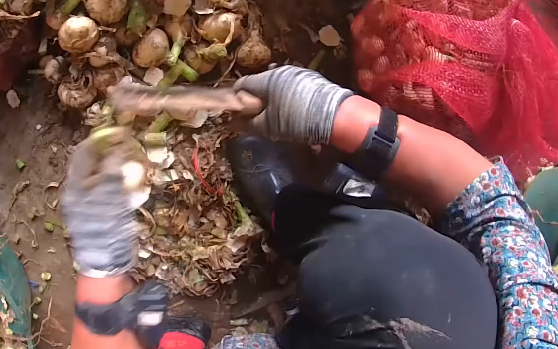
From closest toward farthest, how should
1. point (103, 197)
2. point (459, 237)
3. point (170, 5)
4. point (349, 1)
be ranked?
point (103, 197) < point (459, 237) < point (170, 5) < point (349, 1)

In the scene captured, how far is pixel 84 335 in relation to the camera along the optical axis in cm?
22.5

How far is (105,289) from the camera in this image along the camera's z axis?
0.804 ft

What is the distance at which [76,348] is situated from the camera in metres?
0.224

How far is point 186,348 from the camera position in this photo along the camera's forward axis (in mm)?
529

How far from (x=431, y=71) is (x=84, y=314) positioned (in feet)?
1.618

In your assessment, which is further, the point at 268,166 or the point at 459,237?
the point at 268,166

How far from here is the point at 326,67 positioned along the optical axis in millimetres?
524

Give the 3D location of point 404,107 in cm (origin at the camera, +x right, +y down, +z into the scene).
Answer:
(18.2, -8.9, 40.1)

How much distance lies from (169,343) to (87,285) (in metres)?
0.362

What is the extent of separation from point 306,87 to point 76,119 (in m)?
0.396

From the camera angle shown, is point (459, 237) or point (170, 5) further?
point (170, 5)

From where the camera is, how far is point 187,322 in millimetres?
591

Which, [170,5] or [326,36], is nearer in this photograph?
[170,5]

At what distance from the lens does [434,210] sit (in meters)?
0.299

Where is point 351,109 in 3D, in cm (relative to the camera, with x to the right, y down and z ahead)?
(7.5, -6.3, 29.7)

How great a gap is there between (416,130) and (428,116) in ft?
0.460

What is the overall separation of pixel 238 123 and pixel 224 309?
479 millimetres

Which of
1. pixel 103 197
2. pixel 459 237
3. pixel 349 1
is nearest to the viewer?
pixel 103 197

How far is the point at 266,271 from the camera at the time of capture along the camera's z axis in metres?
0.612

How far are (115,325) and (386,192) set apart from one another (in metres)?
0.309

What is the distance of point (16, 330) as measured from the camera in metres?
0.321

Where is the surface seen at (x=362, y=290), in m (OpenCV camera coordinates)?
(0.065, 0.084, 0.209)
